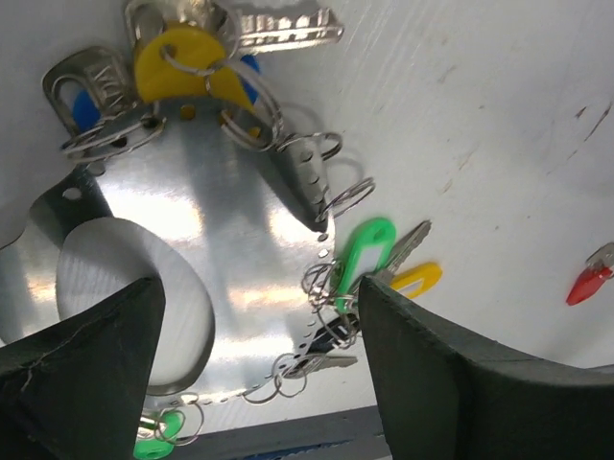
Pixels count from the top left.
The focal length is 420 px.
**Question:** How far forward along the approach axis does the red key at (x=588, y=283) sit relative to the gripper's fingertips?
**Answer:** 7.9cm

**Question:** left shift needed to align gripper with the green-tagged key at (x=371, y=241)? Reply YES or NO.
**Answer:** NO

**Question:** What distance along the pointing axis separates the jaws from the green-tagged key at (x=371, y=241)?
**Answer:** 2.7cm

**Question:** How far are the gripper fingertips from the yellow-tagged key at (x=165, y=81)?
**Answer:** 7.8cm

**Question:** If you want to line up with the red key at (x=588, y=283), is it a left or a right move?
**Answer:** right

